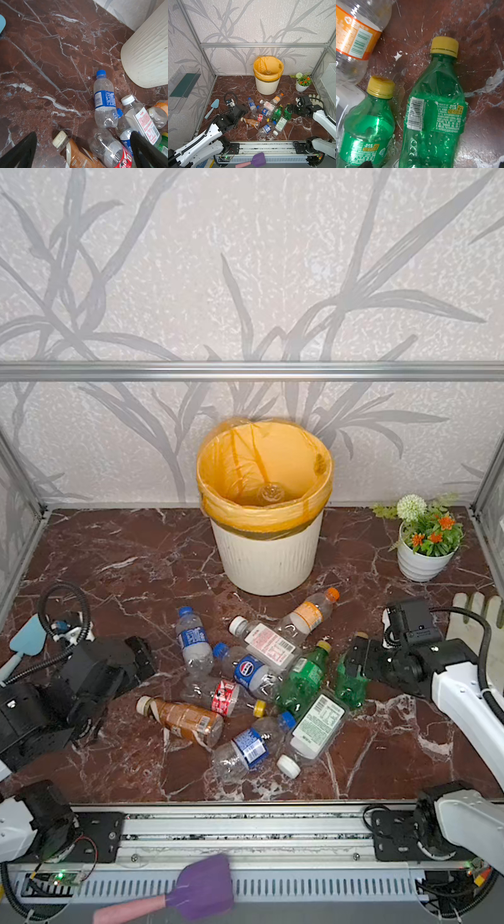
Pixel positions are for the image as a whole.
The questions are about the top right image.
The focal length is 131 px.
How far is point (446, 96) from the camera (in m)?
0.136
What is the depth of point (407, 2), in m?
0.175
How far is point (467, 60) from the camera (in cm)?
15.5
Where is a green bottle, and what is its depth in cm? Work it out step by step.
Location: (431, 120)
Opposite edges: (405, 112), (464, 125)
Span in pixels = √((464 − 405)² + (125 − 112)²) = 60 px
True span ≈ 6.3 cm
Depth = focal length × true span / span in pixels = 131 × 6.3 / 60 = 13.8 cm
